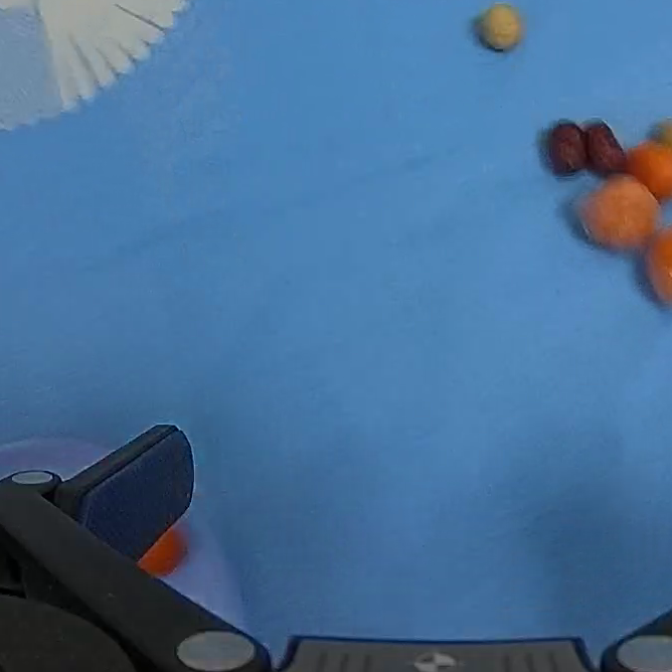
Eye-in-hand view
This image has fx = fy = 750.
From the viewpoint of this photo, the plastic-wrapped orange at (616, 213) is 15.5 inches away.
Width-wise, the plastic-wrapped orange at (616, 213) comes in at 1.6 inches.
